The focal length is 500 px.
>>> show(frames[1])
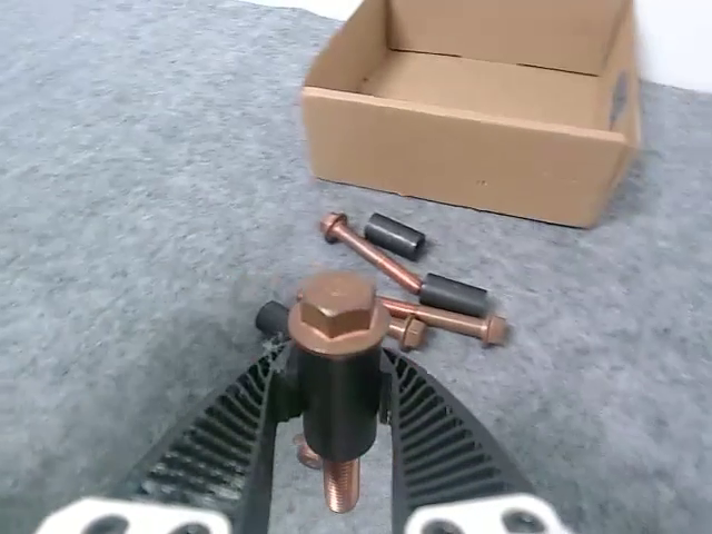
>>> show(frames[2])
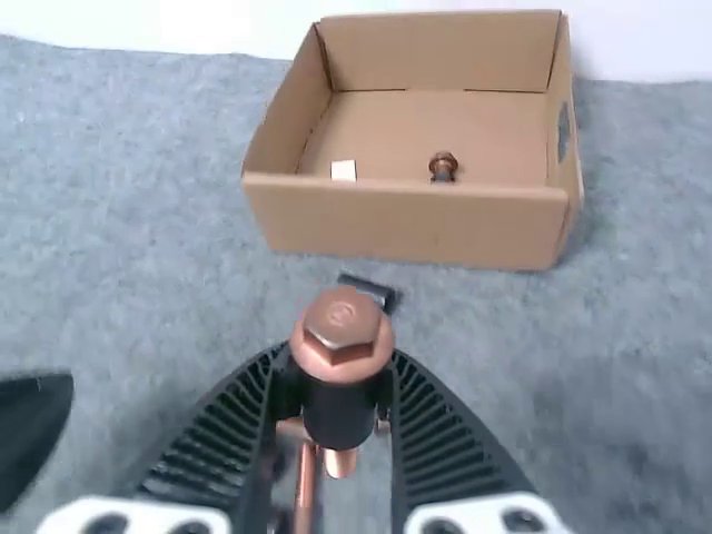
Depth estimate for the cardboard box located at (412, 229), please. 300 mm
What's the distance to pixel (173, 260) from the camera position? 352 mm
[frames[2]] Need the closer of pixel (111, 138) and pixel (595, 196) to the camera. pixel (595, 196)
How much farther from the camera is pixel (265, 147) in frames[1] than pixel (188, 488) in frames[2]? 288 mm
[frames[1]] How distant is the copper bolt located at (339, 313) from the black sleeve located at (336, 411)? 27 mm
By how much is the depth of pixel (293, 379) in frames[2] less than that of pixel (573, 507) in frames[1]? 100 mm
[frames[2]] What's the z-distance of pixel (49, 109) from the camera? 479 mm
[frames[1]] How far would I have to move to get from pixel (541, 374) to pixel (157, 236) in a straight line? 239 mm
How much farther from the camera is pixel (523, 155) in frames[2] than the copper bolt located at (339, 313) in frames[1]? 262 mm
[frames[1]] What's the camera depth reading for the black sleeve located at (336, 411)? 119 mm
